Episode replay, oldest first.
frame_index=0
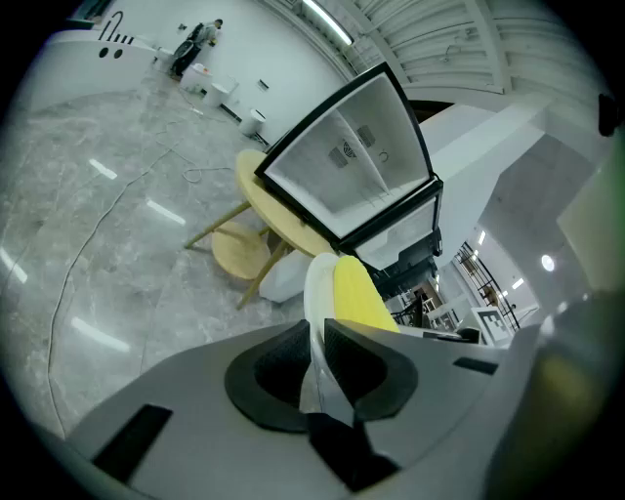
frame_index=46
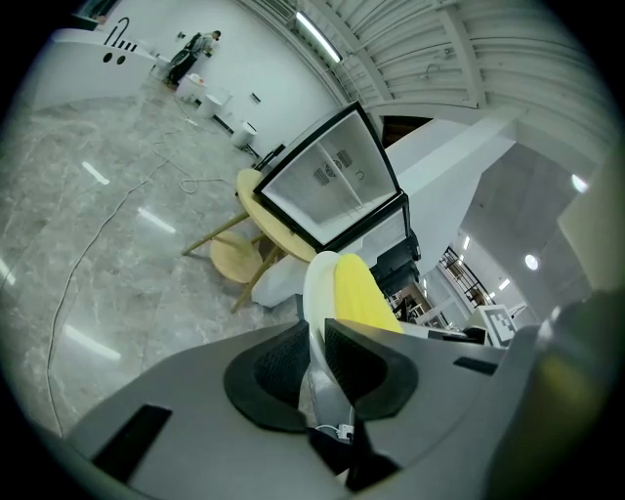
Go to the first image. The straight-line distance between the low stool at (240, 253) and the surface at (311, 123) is 27.1 inches.
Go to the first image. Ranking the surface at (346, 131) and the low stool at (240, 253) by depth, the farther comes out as the low stool at (240, 253).
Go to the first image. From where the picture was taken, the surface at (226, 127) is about 75.9 inches away.
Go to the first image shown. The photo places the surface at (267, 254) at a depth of 36.0 inches.
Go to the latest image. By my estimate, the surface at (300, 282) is 38.8 inches from the camera.
